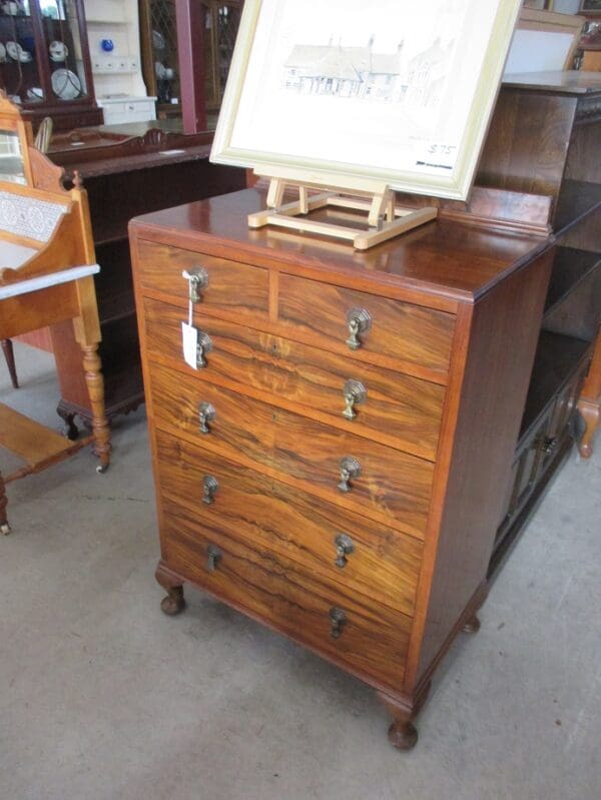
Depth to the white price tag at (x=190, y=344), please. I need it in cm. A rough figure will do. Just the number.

186

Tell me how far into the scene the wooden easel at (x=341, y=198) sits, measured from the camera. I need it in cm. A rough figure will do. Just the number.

191

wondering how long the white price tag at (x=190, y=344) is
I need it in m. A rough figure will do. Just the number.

0.09

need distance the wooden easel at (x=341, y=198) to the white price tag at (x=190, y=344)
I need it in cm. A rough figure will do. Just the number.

40

